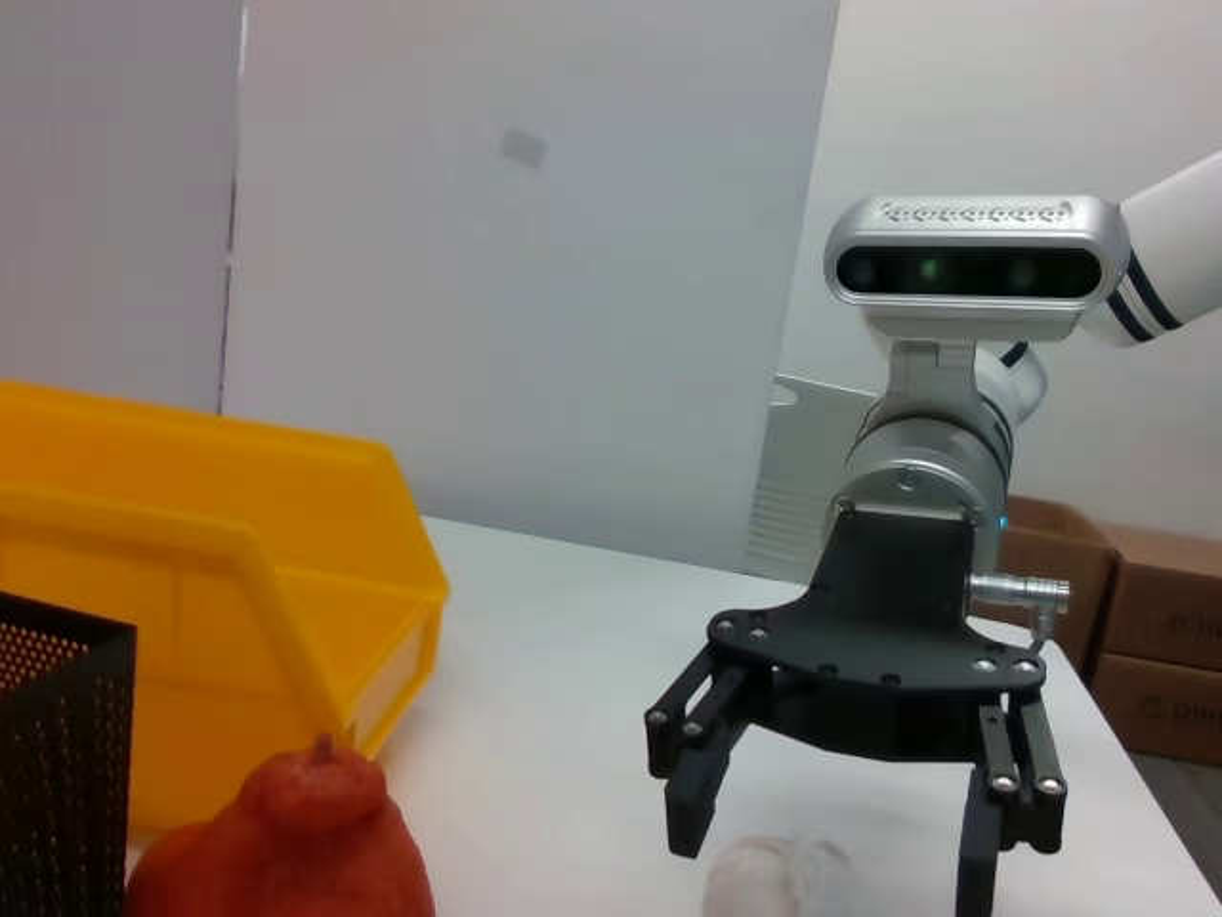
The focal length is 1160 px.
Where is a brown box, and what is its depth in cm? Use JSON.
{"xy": [1165, 707], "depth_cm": 247.9}
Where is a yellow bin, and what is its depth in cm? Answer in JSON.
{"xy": [264, 553], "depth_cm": 36.7}
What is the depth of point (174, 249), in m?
0.758
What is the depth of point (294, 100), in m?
0.809
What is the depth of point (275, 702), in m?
0.382
